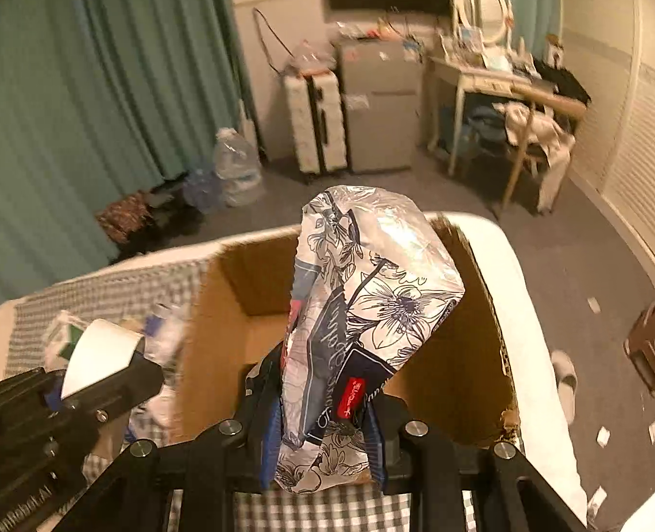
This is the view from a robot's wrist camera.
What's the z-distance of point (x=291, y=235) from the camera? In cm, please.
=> 29.7
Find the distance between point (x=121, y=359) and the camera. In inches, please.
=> 4.4
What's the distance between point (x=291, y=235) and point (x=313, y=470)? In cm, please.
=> 22.9
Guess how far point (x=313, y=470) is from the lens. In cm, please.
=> 10.1
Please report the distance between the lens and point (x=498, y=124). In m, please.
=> 1.122
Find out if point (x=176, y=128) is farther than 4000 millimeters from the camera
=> no
